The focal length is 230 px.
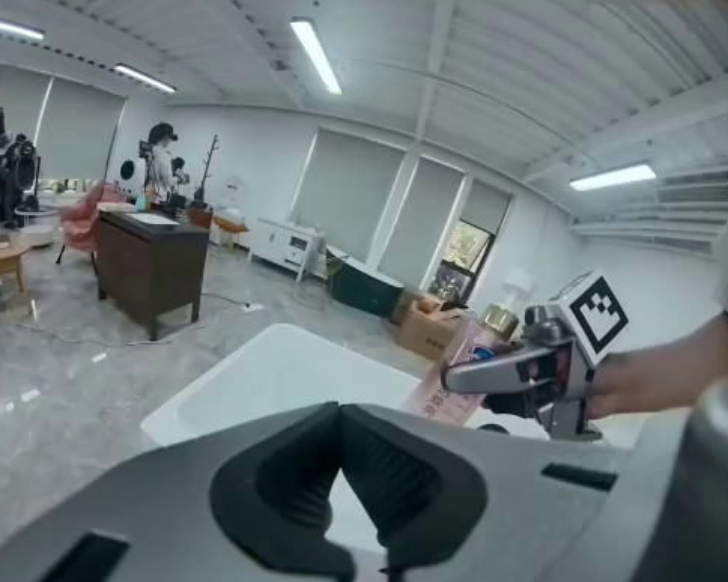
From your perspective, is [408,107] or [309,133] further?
[309,133]

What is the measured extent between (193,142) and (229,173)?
1313 millimetres

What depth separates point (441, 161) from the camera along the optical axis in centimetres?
346.2

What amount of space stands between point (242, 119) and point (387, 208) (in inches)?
131.74

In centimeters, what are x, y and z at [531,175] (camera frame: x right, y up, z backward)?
(256.0, 173.0, -285.3)

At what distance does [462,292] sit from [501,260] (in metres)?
0.884

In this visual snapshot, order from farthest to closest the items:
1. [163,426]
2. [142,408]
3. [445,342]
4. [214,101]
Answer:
[214,101], [445,342], [142,408], [163,426]

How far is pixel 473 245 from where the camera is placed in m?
3.858

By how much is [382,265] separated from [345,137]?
2.370 metres

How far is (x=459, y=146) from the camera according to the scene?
123.42 inches

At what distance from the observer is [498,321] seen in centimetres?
19.9

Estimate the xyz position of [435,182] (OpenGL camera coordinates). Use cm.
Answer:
(122.8, 182.2, -359.3)

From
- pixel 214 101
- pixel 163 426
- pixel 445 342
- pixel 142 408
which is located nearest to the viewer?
pixel 163 426

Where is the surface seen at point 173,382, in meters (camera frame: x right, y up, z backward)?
(-1.093, -0.541, -0.999)

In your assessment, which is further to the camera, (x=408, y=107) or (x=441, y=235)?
(x=441, y=235)

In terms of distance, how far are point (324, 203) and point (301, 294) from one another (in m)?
1.729

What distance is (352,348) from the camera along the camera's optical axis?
2279 millimetres

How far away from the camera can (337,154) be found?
360.7 cm

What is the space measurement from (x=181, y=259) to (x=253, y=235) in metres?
2.413

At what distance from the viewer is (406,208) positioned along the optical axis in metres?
3.733

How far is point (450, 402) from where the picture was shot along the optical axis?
0.195 m

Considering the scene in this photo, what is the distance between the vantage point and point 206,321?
165.5 cm

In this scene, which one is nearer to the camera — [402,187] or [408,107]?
[408,107]
